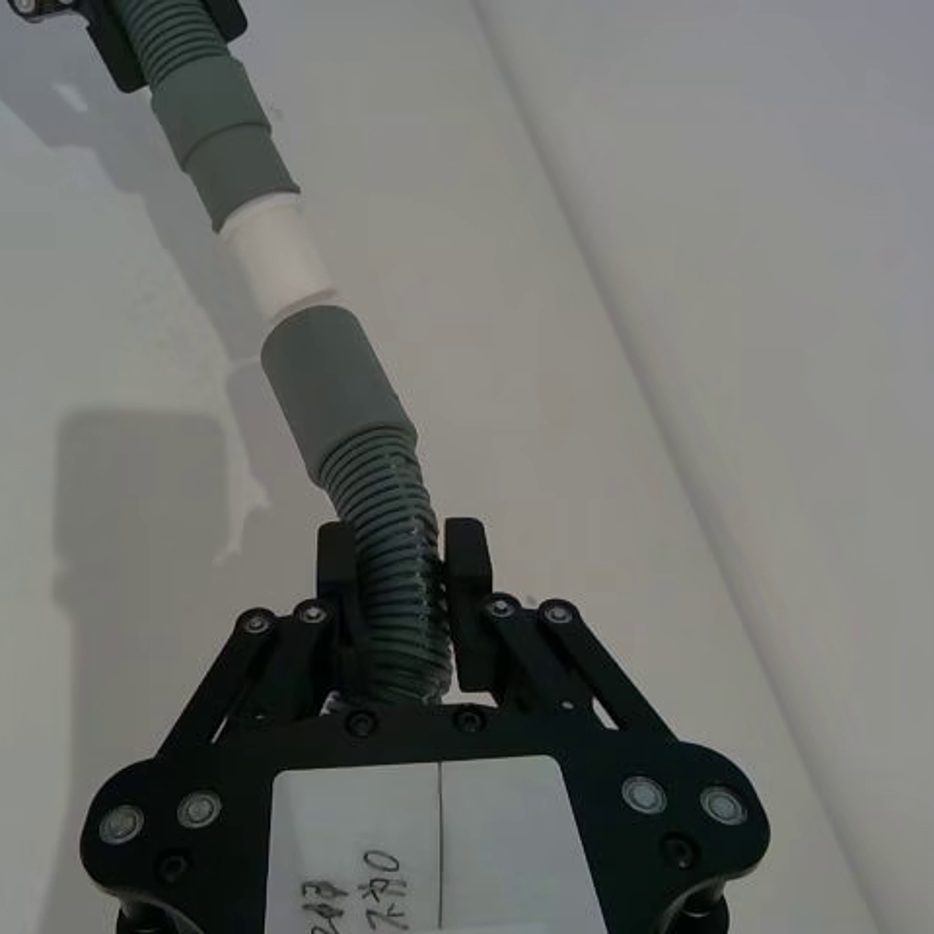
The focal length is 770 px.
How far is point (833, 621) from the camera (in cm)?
35.4
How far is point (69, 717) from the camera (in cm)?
18.9
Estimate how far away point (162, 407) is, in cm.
23.4
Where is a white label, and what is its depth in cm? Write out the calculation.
Position in the image: (436, 857)
Opposite edges: (271, 845), (580, 845)
Size in the image = 580 - 271 = 309 px
Physical size ~ 4.0 cm
Depth = focal length * physical size / size in the image = 770 * 4.0 / 309 = 10.0 cm
